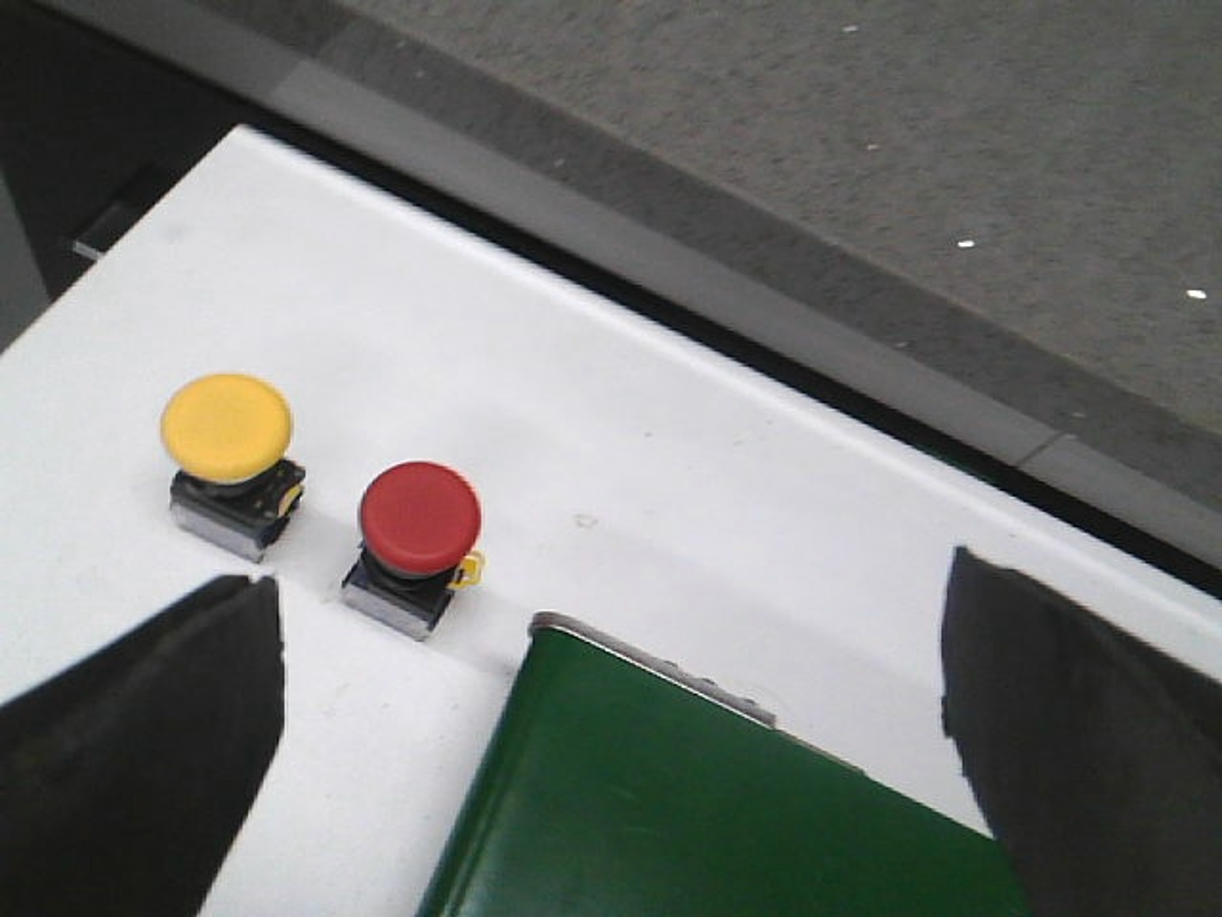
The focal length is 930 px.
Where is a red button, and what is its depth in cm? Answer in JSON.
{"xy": [417, 507], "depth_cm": 29.6}
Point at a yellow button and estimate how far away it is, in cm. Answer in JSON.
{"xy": [226, 425], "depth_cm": 29.3}
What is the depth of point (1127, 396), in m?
0.383
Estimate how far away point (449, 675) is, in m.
0.342
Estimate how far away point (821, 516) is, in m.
0.424
